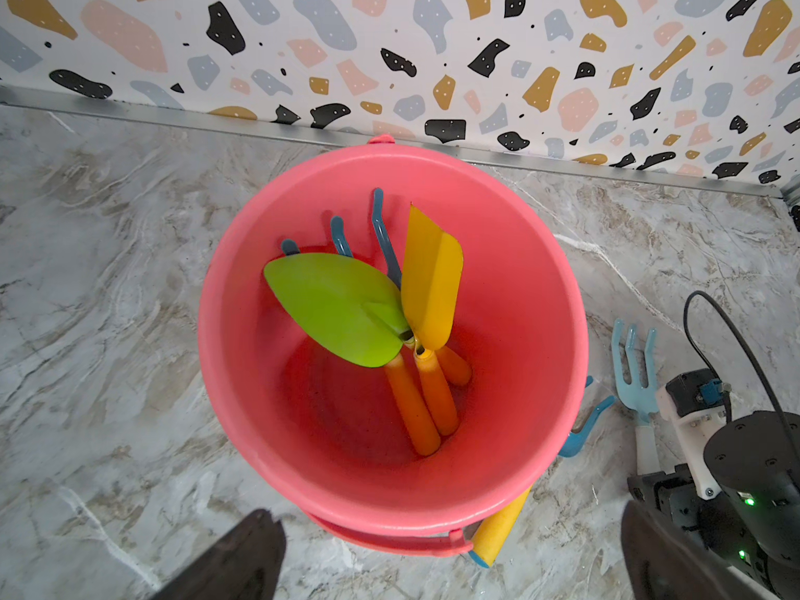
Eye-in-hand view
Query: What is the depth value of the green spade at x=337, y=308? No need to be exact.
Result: around 22cm
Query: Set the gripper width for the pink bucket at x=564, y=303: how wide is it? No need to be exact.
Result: around 20cm
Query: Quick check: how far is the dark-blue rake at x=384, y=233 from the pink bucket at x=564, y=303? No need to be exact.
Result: around 14cm
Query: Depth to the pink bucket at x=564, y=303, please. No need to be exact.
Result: around 22cm
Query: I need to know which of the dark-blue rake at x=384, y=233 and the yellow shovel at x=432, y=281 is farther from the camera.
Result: the dark-blue rake
